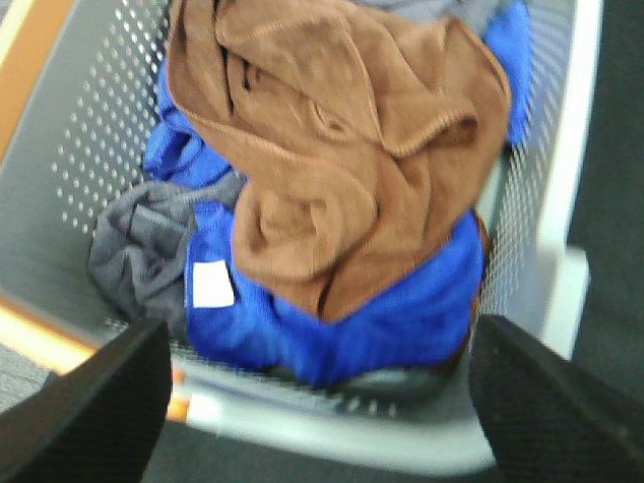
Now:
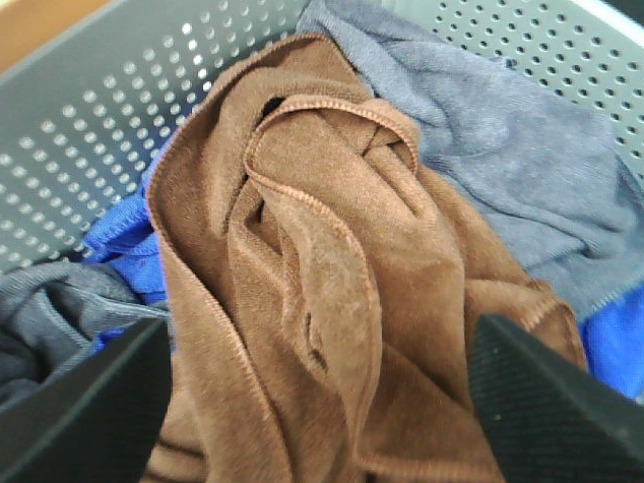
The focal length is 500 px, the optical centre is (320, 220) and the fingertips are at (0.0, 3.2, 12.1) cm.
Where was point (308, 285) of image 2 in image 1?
[303, 82]
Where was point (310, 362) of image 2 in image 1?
[331, 133]
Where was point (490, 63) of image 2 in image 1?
out of view
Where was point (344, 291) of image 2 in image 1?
[326, 61]
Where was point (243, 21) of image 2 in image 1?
out of view
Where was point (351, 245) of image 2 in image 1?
[317, 22]
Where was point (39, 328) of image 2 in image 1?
[149, 233]
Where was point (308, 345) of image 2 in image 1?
[324, 124]
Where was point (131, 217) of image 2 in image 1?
[165, 137]
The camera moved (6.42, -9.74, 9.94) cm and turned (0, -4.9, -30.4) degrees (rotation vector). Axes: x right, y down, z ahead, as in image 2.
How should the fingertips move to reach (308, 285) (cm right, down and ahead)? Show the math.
Same point in image 1: (303, 82)
Lens distortion: small
Without the rotation = (303, 82) rotated by (0, 4.9, 30.4) degrees = (417, 103)
Disparity in y = 103 - 285 = -182 px
Pixels from centre = 103 - 220 = -117 px
Depth = (focal length · move down - pixels from centre · move ahead) / disparity = (500 · (-9.74) - (-117) · 9.94) / (-182) = (-4870 - (-1162.98)) / (-182) = -3707.02 / (-182) = 20.4 cm
Right of the camera = (x - centre x) · depth / focal length = (308 - 320) · 20.4 / 500 = -0.5 cm
Down from the camera = (y - centre y) · depth / focal length = (285 - 220) · 20.4 / 500 = 2.7 cm
From the fingertips = (right, down, depth) - fingertips = (-0.5, 2.7, 20.4) - (0.0, 3.2, 12.1) = (-0.5, -0.5, 8.3) cm
Between the fingers? no
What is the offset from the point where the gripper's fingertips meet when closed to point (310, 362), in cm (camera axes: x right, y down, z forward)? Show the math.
Same point in image 1: (331, 133)
Lens distortion: small
Without the rotation = (331, 133) rotated by (0, 4.9, 30.4) degrees = (415, 161)
Disparity in y = 161 - 362 = -201 px
Pixels from centre = 161 - 220 = -59 px
Depth = (focal length · move down - pixels from centre · move ahead) / disparity = (500 · (-9.74) - (-59) · 9.94) / (-201) = (-4870 - (-586.46)) / (-201) = -4283.54 / (-201) = 21.3 cm
Right of the camera = (x - centre x) · depth / focal length = (310 - 320) · 21.3 / 500 = -0.4 cm
Down from the camera = (y - centre y) · depth / focal length = (362 - 220) · 21.3 / 500 = 6.0 cm
From the fingertips = (right, down, depth) - fingertips = (-0.4, 6.0, 21.3) - (0.0, 3.2, 12.1) = (-0.4, 2.8, 9.2) cm
Between the fingers? no
